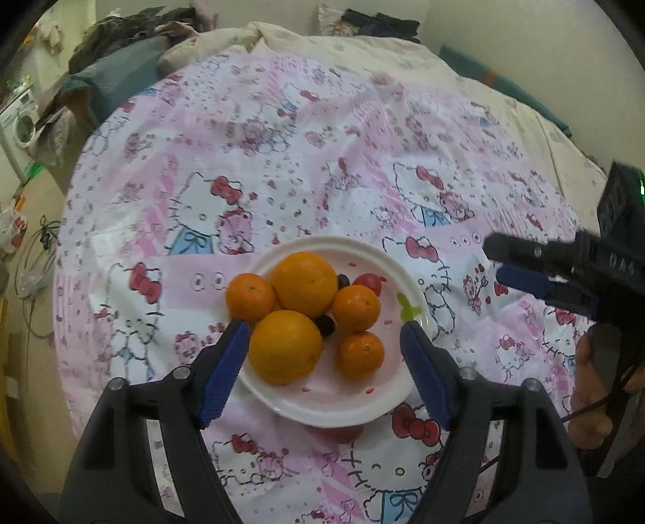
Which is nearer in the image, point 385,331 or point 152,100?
point 385,331

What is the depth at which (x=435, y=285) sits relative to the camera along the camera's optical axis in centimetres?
27.0

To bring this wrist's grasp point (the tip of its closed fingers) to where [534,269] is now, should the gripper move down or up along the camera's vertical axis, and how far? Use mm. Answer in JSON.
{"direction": "up", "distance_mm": 28}

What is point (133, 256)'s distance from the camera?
212mm

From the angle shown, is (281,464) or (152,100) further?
(152,100)

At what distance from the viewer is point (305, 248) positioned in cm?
27.0

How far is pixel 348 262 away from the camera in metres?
0.28

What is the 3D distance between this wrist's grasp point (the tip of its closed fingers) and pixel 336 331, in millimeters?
117

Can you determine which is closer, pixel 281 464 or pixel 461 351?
pixel 281 464

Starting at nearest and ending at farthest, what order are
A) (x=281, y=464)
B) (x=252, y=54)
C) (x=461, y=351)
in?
1. (x=281, y=464)
2. (x=461, y=351)
3. (x=252, y=54)

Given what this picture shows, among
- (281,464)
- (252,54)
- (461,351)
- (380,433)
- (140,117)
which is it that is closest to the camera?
(281,464)

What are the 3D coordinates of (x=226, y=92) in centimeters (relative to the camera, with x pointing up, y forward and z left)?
(35.7, 41.7, 20.9)

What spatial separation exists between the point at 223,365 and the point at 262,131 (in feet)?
1.23

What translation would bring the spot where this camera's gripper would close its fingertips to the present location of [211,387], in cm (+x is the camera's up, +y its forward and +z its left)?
(-0.9, -6.0, 3.8)

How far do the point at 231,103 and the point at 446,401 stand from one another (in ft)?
1.70

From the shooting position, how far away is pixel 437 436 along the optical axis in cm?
17.8

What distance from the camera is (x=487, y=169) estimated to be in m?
0.44

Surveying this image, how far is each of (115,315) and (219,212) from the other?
0.569 ft

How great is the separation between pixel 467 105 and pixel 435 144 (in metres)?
0.43

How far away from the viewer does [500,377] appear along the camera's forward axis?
21.6 cm

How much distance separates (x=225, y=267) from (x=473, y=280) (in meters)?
0.30

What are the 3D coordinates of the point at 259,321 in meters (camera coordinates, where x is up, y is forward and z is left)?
(-0.054, 0.204, 0.056)

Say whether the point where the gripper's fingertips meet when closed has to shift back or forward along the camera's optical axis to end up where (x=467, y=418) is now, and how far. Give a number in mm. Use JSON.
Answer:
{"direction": "back", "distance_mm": 79}

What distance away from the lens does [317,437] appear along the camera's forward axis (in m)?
0.18

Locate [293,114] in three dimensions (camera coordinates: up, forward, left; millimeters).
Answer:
(258, 390, 54)

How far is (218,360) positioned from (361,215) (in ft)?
0.89

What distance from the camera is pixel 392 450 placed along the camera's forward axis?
17.6cm
